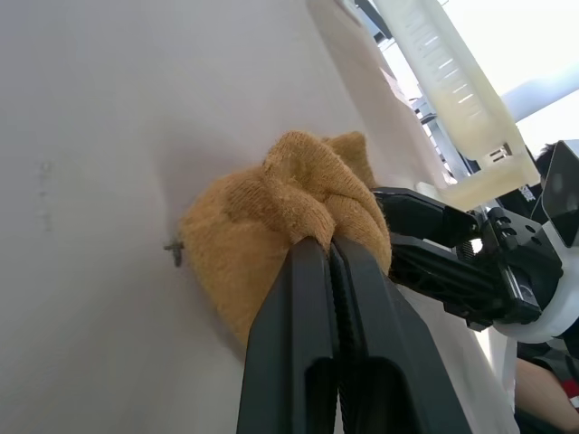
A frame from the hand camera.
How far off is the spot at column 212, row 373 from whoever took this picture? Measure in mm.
About 94 millimetres from the camera.

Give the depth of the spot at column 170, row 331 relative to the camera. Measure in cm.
The depth is 9.1 centimetres.

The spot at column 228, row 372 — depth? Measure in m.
0.098 metres or so.

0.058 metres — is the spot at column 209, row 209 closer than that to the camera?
nope

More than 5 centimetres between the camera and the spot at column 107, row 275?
yep

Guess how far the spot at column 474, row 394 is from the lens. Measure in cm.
Looks like 22.7 centimetres.

